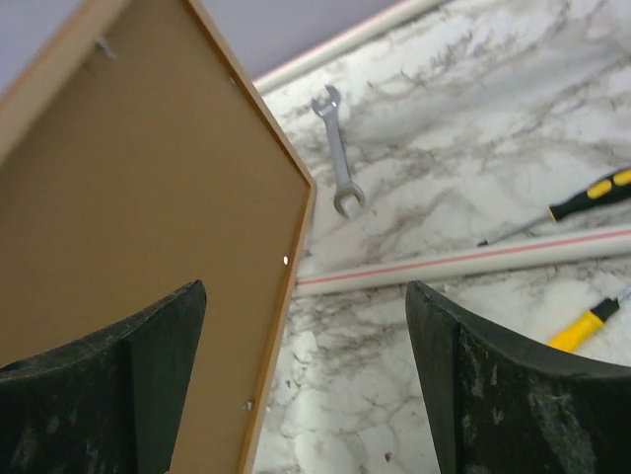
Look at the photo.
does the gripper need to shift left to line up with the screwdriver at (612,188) No.
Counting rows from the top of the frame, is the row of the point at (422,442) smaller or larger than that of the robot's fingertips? Larger.
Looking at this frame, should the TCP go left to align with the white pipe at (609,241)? No.
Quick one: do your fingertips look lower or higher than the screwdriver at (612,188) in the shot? Lower.
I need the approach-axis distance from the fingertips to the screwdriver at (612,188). About 6.6 in.
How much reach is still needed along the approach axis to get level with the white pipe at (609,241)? About 4.9 in.
